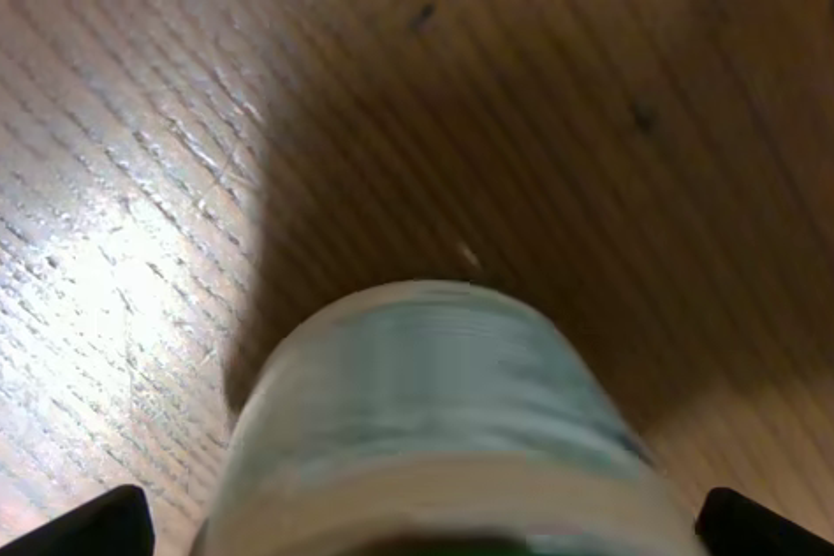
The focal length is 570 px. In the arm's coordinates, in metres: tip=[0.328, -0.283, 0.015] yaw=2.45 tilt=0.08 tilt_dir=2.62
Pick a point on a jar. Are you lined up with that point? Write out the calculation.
Jar: pixel (440, 405)
Spot straight below the gripper: (403, 432)
Gap right in the image: about 0.003 m
Gap up in the image: about 0.028 m
Image right, in the arm's axes = (cos(yaw), sin(yaw)) = (cos(2.45), sin(2.45)) = (-0.770, 0.638)
Image up, in the arm's axes = (-sin(yaw), cos(yaw)) = (-0.638, -0.770)
Move = gap right * image right + gap up * image up = 0.003 * (-0.770, 0.638) + 0.028 * (-0.638, -0.770) = (-0.020, -0.020) m
Goal = tip + move = (0.328, -0.283) + (-0.020, -0.020) = (0.308, -0.303) m
Length of the move = sqrt((-0.020)^2 + (-0.020)^2) = 0.028 m
Lined up (within 0.02 m)? 0.028 >= 0.02, so no
